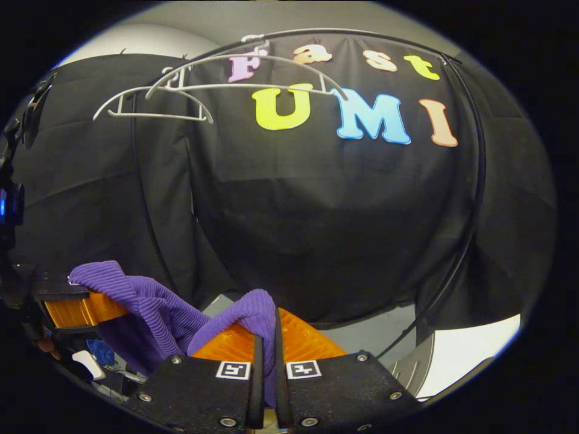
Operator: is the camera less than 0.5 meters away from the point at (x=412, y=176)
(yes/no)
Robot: no
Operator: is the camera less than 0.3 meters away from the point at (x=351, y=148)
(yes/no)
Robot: no
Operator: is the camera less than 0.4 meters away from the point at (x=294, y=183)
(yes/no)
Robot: no
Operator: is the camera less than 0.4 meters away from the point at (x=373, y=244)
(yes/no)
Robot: no
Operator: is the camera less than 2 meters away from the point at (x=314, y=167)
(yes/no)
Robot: yes
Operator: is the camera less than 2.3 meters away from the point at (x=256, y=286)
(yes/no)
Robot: yes
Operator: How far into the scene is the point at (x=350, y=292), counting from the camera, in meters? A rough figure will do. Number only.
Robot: 0.86
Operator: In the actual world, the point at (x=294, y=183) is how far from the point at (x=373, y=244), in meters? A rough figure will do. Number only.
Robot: 0.46
